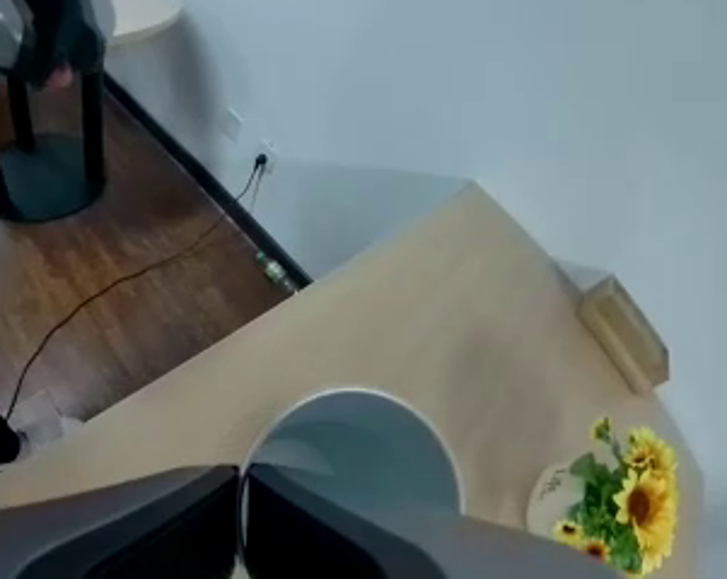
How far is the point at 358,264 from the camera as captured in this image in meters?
0.51

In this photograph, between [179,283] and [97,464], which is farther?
[179,283]

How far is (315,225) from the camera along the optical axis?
123.3cm

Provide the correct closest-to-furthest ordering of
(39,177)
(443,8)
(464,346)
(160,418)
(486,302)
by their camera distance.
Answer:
(160,418) → (464,346) → (486,302) → (443,8) → (39,177)

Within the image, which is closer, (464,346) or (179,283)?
(464,346)

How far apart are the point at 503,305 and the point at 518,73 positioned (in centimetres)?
47.8

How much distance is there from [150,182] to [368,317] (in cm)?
137.8

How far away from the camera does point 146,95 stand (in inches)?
56.52

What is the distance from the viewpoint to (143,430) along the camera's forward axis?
0.26 m

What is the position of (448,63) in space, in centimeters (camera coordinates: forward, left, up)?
(77.7, -21.3, 49.8)

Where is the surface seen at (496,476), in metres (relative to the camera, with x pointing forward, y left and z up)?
(0.433, -0.172, -0.223)

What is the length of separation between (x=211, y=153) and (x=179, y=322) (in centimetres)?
73.6

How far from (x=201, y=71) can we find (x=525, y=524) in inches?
61.82

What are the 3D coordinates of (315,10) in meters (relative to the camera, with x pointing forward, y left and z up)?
(0.855, 0.083, 0.753)

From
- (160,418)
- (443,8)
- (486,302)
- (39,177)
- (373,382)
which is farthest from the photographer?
(39,177)

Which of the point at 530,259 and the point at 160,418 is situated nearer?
the point at 160,418

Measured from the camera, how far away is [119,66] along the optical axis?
1456mm

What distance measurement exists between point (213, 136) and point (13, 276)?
3.084 feet

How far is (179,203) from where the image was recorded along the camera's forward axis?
1.37m

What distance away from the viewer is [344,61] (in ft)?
2.94

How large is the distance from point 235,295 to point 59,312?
2.050ft

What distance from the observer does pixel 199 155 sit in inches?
55.48

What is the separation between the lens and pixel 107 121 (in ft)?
4.74
